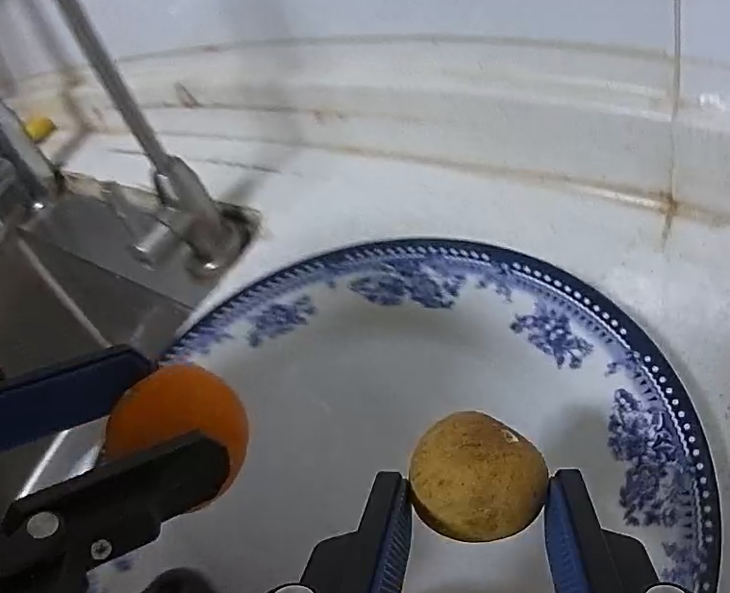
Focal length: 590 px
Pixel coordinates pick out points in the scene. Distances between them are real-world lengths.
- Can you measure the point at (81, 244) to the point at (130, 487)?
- 33.1 centimeters
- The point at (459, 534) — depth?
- 10.8 centimeters
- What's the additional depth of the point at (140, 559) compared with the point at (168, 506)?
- 6.7 centimeters
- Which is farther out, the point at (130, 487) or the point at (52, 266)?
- the point at (52, 266)
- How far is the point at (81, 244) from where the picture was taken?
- 39.7 centimeters
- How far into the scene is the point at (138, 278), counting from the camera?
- 33.8 centimeters
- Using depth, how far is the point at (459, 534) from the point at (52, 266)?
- 39.1 centimeters
